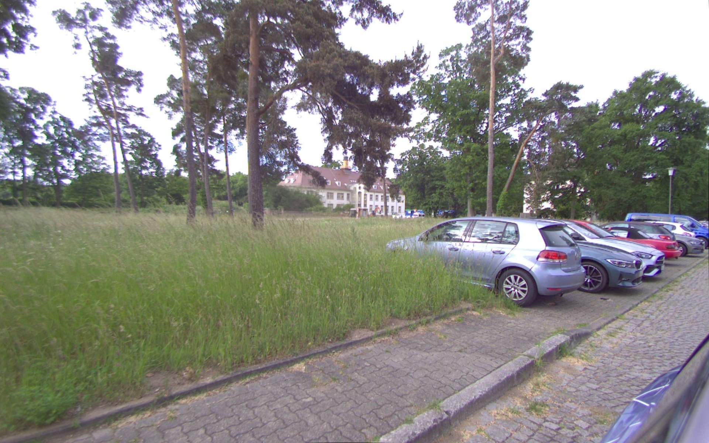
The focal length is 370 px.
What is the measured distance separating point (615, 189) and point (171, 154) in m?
65.3

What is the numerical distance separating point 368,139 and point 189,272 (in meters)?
8.64

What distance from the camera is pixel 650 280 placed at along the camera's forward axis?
9202 mm

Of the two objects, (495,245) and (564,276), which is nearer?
(564,276)

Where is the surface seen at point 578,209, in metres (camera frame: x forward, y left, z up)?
(67.41, -42.05, 1.35)

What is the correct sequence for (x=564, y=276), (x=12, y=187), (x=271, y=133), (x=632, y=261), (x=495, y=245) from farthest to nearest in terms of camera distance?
(x=12, y=187) → (x=271, y=133) → (x=632, y=261) → (x=495, y=245) → (x=564, y=276)

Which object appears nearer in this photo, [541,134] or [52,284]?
[52,284]

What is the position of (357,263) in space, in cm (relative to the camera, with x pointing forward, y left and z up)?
(517, -11, -63)

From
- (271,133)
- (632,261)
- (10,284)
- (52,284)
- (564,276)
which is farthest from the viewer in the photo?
(271,133)

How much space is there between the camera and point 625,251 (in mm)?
7622

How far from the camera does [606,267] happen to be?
24.7ft

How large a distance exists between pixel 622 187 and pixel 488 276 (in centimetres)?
6326

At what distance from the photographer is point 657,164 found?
5823 cm

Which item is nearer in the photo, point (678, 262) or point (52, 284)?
point (52, 284)

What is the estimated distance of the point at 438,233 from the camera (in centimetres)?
657

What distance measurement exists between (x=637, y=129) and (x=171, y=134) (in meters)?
71.9

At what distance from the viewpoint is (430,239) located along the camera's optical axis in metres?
6.08

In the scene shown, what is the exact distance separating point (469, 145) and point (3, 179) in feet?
299

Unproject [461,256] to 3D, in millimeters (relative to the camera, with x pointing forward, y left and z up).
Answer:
(6288, -1912, -645)

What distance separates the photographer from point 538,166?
52822mm

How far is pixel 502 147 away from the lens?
53.9 meters

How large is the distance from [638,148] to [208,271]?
7797cm

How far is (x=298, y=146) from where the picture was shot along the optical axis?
14.3 m
